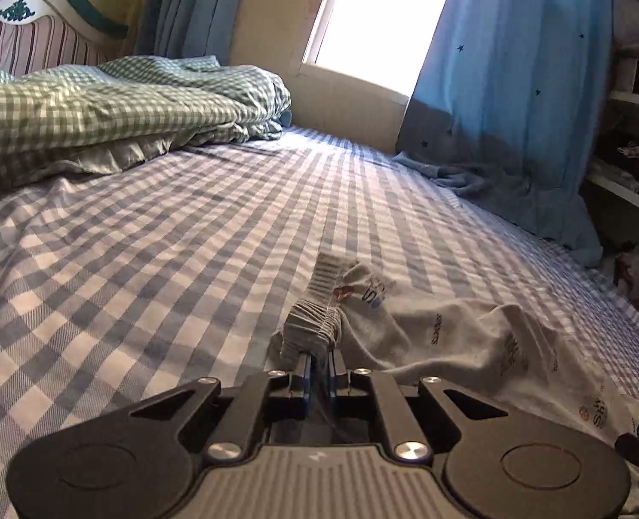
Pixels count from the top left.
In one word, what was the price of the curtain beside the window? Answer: Unknown.
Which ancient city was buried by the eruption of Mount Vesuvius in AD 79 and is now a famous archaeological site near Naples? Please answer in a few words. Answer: Pompeii.
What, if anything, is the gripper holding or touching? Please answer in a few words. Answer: A light grey garment with printed markings.
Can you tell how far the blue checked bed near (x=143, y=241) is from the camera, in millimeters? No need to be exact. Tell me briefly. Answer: The blue checked bed near (x=143, y=241) lies at roughly 263 millimetres from the camera.
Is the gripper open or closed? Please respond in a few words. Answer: Closed, or very nearly so.
